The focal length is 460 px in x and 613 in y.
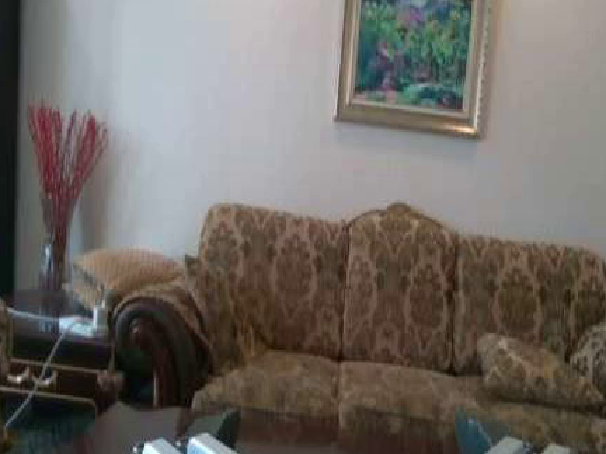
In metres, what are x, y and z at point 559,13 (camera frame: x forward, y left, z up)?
(2.473, -1.397, 0.876)

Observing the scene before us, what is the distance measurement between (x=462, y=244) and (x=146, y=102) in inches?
71.57

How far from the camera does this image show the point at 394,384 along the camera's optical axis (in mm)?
1750

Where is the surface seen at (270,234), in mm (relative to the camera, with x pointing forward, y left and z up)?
(2273, 165, -30)

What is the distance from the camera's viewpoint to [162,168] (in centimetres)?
262.7

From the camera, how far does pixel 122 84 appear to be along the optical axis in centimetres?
265.2

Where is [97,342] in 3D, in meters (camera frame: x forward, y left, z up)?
(1.756, 0.789, -0.334)

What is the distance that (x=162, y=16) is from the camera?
2638mm

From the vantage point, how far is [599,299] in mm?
2122

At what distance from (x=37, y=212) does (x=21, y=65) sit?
629 millimetres

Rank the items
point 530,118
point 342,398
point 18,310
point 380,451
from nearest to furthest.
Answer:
point 380,451, point 342,398, point 18,310, point 530,118

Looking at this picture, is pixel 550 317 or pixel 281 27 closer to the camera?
pixel 550 317

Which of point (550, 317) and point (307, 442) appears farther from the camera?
point (550, 317)

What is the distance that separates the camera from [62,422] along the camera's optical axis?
2.13 meters

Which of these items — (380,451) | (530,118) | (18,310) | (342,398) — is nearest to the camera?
(380,451)

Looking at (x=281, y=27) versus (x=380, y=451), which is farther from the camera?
(x=281, y=27)

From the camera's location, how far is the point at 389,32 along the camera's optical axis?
251.7 centimetres

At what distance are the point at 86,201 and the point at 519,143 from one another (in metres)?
2.45

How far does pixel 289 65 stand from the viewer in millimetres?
2577

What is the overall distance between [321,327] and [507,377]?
85.1 cm

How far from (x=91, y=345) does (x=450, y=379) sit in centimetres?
150.9

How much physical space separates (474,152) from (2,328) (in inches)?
87.57

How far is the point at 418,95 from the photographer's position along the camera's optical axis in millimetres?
2512
